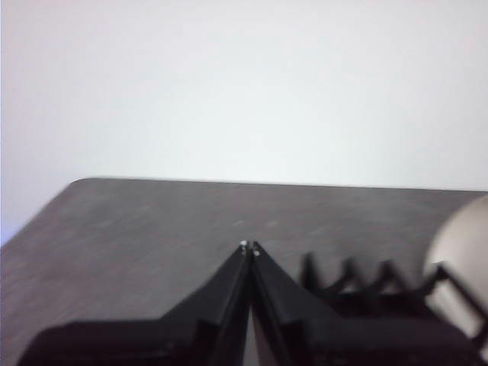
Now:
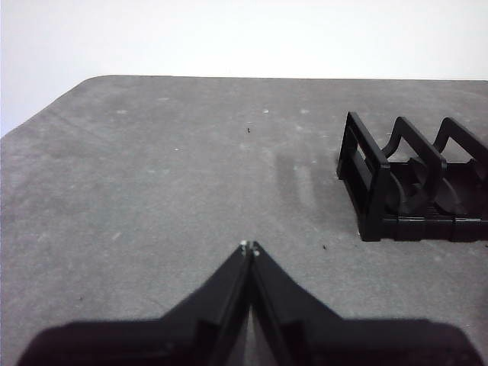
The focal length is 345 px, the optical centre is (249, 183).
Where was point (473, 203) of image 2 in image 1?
hidden
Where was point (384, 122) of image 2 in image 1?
[339, 237]
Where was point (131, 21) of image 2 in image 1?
[120, 132]
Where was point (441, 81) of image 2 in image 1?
[390, 189]
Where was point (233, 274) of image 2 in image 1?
on the gripper
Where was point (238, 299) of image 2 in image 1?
on the gripper
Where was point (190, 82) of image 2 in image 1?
[170, 186]
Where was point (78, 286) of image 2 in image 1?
out of view
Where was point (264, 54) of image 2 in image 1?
[237, 162]
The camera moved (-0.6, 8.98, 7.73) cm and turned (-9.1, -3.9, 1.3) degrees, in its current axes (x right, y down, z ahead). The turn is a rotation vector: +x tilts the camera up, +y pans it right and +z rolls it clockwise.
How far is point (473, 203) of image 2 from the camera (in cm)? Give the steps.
Match in image 1: hidden, so can't triangulate
Depth ~ 31.6 cm
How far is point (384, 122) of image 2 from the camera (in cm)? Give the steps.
Match in image 1: (339, 237)
Lens distortion: small
Without the rotation = (339, 237) rotated by (9.1, 3.9, -1.3) degrees = (364, 180)
Parallax in y = 180 - 122 = 58 px
Pixels from centre = 180 - 183 = -3 px
Depth = (focal length * move down - pixels from centre * move ahead) / parallax = (345 * 8.98 - (-3) * 7.73) / 58 = (3098.1 - (-23.19)) / 58 = 3121.29 / 58 = 53.8 cm
